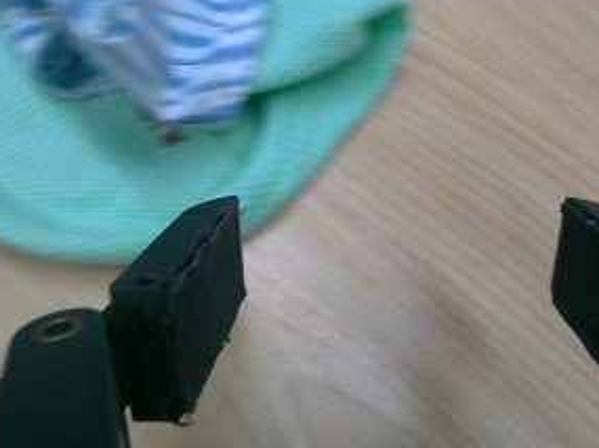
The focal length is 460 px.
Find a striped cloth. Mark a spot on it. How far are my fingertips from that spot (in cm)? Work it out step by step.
Where the fingertips would meet: at (394, 230), depth ≈ 11.2 cm
Striped cloth: at (198, 15), depth ≈ 14.1 cm
Ahead = object depth - fingertip depth = 14.1 - 11.2 = 2.9 cm
Right of the fingertips ≈ -5.8 cm
Down from the fingertips ≈ -6.4 cm
Straight-line distance = √(ahead² + right² + down²) = √(2.9² + (-5.8)² + (-6.4)²) = 9.1 cm
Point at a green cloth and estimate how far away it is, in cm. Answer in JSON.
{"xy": [40, 173], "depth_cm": 12.5}
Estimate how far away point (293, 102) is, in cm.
14.4
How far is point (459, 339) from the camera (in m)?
0.126
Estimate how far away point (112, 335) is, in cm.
6.4
